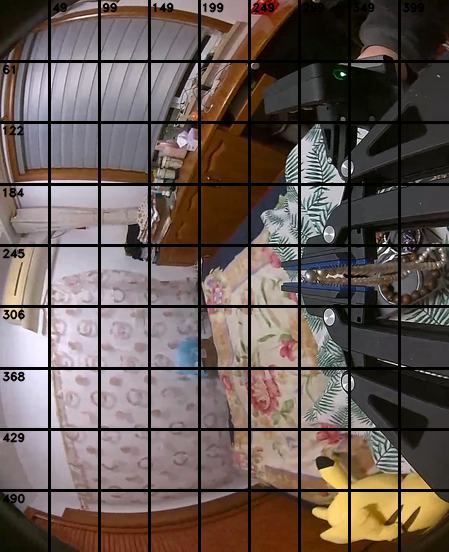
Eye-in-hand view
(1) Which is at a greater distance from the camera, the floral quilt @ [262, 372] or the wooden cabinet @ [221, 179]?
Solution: The wooden cabinet.
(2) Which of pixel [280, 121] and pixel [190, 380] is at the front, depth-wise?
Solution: That's pixel [280, 121].
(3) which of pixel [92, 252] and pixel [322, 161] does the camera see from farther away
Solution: Pixel [92, 252] is farther.
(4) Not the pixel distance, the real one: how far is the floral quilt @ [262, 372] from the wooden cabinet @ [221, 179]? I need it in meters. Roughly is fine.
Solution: I get 1.2 m.
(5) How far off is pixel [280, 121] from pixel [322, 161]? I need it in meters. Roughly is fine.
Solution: ~1.3 m
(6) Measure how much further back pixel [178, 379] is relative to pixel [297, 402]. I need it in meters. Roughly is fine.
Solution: About 1.0 m.
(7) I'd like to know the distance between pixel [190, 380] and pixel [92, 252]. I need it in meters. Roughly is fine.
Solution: About 1.6 m.
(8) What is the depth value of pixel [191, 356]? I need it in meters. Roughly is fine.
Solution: 1.8 m or so.
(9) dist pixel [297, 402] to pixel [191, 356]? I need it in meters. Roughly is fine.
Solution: Approximately 1.3 m.
